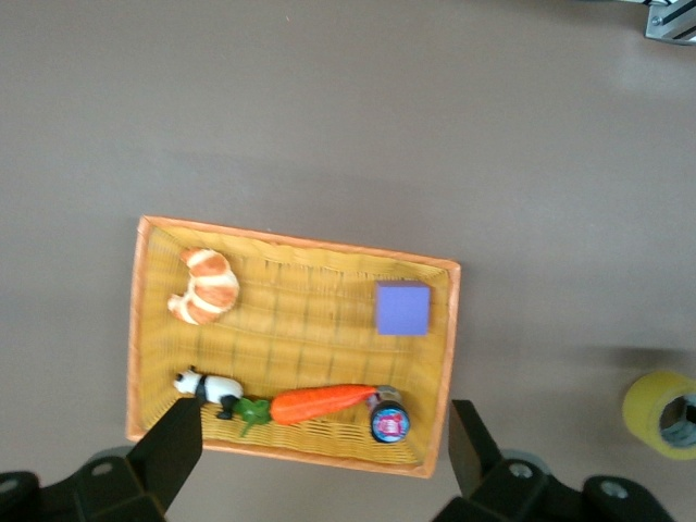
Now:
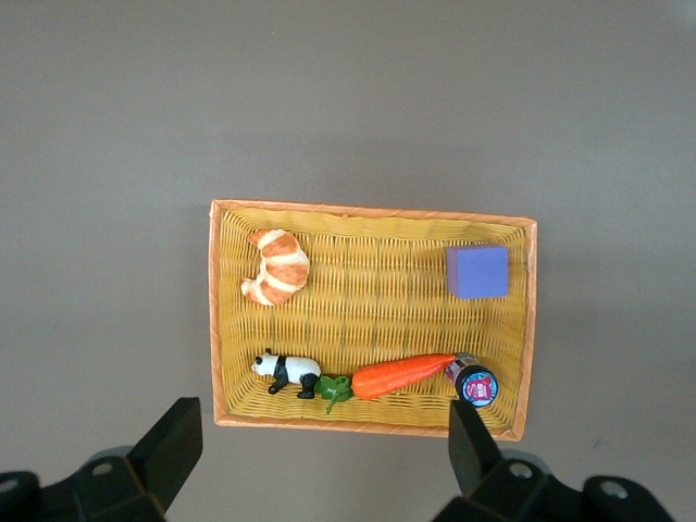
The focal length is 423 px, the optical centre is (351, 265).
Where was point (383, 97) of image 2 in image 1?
[326, 128]
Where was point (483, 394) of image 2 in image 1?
[394, 430]
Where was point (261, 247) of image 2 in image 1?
[190, 266]
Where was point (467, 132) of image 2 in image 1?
[405, 170]
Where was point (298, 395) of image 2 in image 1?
[217, 415]
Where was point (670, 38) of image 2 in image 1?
[603, 101]
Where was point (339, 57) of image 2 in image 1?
[287, 85]
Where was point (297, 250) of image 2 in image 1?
[226, 272]
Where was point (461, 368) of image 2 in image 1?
[378, 402]
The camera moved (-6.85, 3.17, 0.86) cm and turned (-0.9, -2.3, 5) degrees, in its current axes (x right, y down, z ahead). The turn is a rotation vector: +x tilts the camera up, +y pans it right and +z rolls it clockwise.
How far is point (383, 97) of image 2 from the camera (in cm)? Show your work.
Match in image 1: (326, 128)
Lens distortion: small
Corrected for the turn = (326, 128) rotated by (0.9, 2.3, -5) degrees = (331, 123)
Parallax in x = 331 - 383 = -52 px
Pixels from centre = 331 - 351 = -20 px
Depth = (focal length · move right - pixels from centre · move ahead) / parallax = (423 · (-6.85) - (-20) · 0.86) / (-52) = (-2897.55 - (-17.2)) / (-52) = -2880.35 / (-52) = 55.4 cm
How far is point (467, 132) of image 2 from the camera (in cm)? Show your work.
Match in image 1: (405, 170)
Lens distortion: small
Corrected for the turn = (405, 170) rotated by (0.9, 2.3, -5) degrees = (414, 157)
Parallax in x = 414 - 467 = -53 px
Pixels from centre = 414 - 351 = 63 px
Depth = (focal length · move right - pixels from centre · move ahead) / parallax = (423 · (-6.85) - 63 · 0.86) / (-53) = (-2897.55 - 54.18) / (-53) = -2951.73 / (-53) = 55.7 cm
